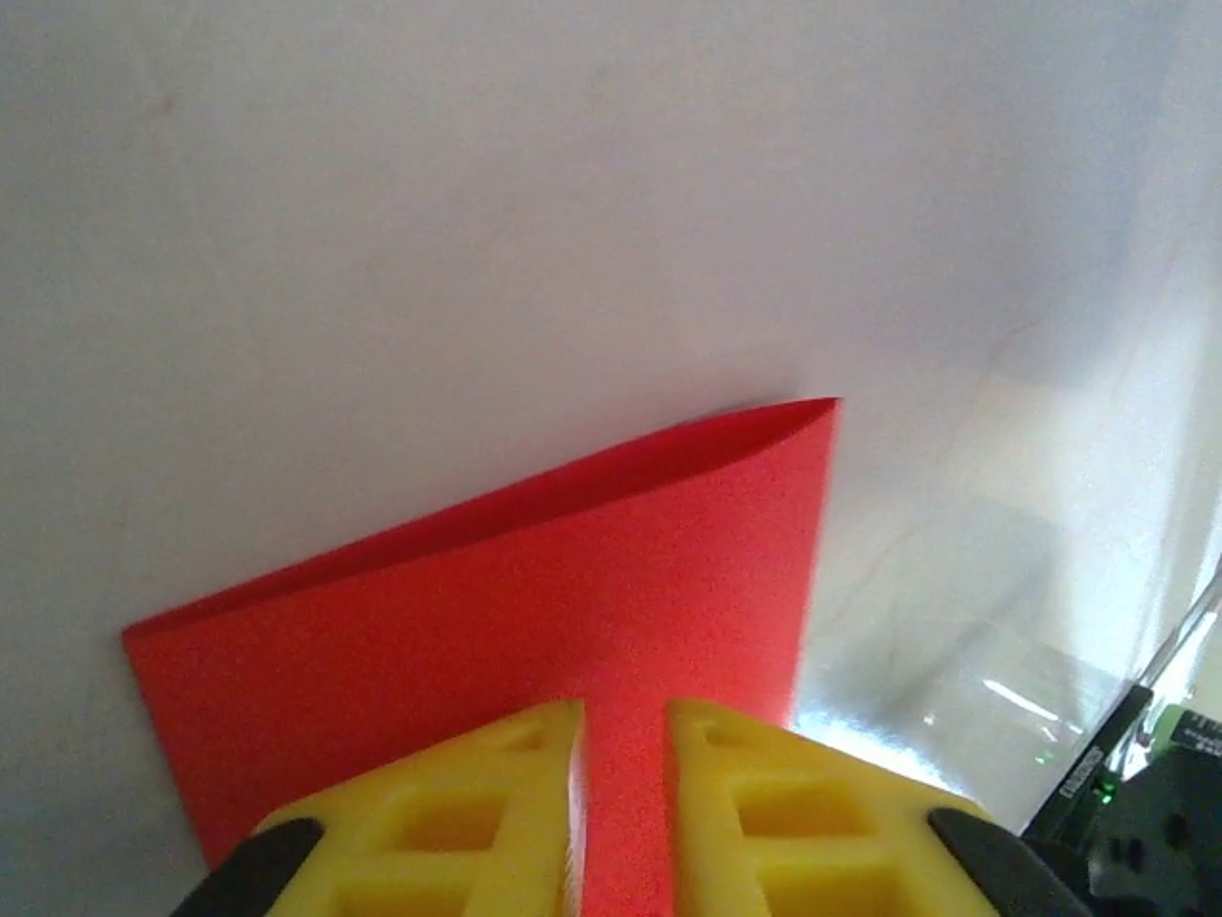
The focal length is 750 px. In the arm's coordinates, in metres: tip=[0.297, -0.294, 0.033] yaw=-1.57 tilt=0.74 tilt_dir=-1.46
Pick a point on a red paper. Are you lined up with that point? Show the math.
Red paper: pixel (634, 577)
Going straight down, the gripper lands at: (552, 681)
Gap right in the image: about 0.015 m
Gap up in the image: about 0.011 m
Image right, in the arm's axes = (cos(yaw), sin(yaw)) = (cos(-1.57), sin(-1.57)) = (0.001, -1.000)
Image up, in the arm's axes = (-sin(yaw), cos(yaw)) = (1.000, 0.001)
Move = gap right * image right + gap up * image up = 0.015 * (0.001, -1.000) + 0.011 * (1.000, 0.001) = (0.011, -0.015) m
Goal = tip + move = (0.297, -0.294) + (0.011, -0.015) = (0.308, -0.309) m
Length of the move = sqrt(0.011^2 + (-0.015)^2) = 0.019 m
Lined up (within 0.02 m)? 0.019 < 0.02, so yes
